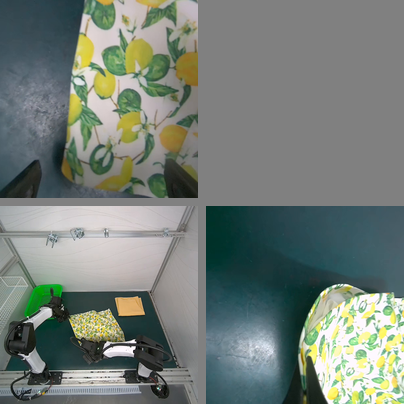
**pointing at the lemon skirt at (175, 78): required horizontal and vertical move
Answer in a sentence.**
The gripper is lined up with the lemon skirt at (175, 78) once it moves 6.1 cm to the right and 4.6 cm up.

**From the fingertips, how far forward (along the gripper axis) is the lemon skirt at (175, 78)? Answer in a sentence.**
Along where the gripper points, the separation between its tips and the lemon skirt at (175, 78) is 4.1 cm.

